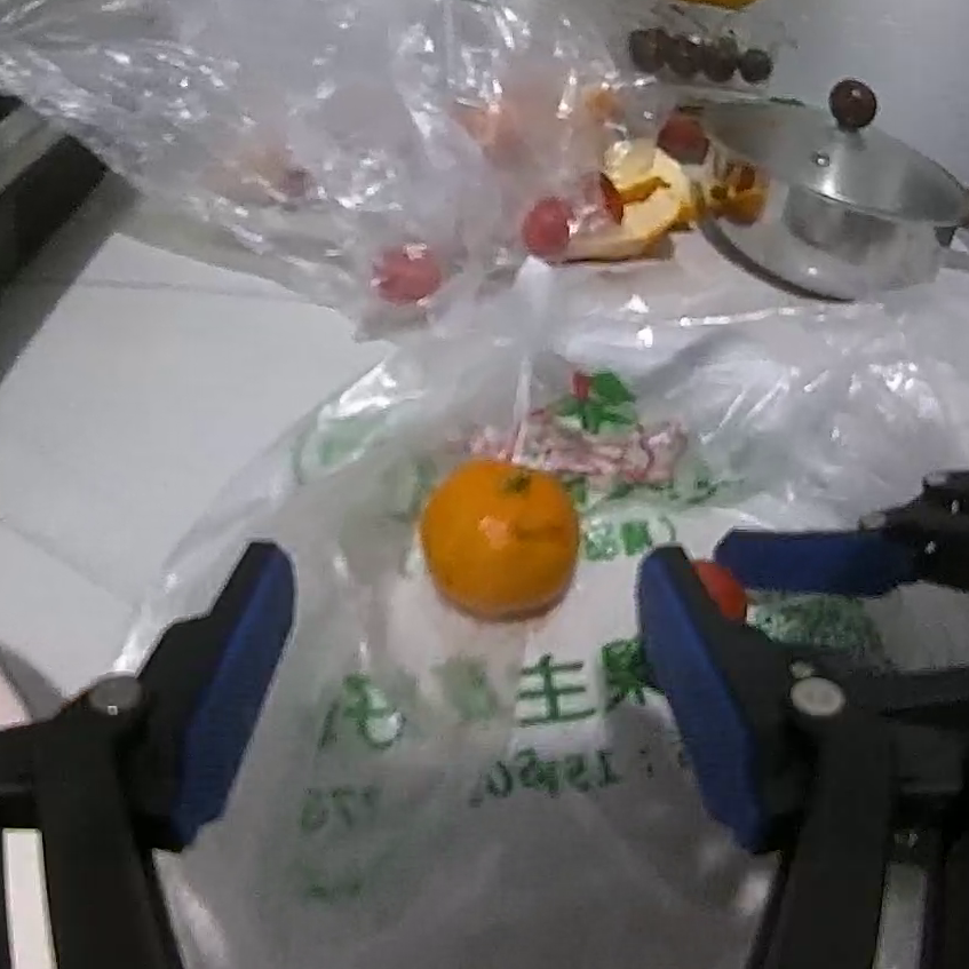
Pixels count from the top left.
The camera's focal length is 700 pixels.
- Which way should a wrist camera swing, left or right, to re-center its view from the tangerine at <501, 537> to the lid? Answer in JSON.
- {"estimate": "right"}
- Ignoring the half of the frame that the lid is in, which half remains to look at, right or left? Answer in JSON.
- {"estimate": "left"}
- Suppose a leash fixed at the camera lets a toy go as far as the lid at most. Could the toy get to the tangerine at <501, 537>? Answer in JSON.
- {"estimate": "yes"}
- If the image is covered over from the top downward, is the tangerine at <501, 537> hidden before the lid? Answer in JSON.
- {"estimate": "no"}
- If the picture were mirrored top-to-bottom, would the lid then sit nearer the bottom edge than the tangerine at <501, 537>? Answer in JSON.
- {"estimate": "yes"}
